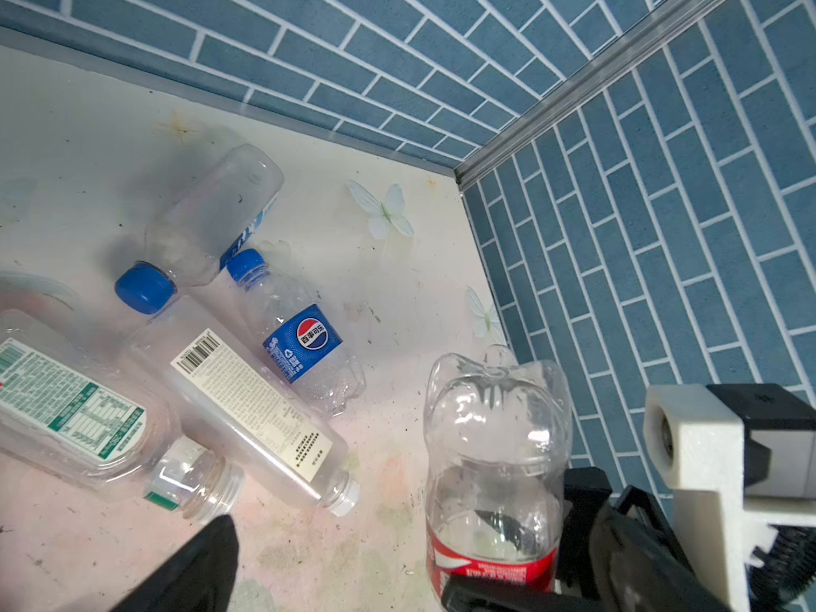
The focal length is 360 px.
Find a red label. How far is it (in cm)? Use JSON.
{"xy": [446, 563], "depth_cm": 15.6}
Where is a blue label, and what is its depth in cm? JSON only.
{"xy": [306, 339], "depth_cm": 31.2}
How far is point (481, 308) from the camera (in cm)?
62.0
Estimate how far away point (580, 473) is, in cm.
20.3
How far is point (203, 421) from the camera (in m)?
0.245
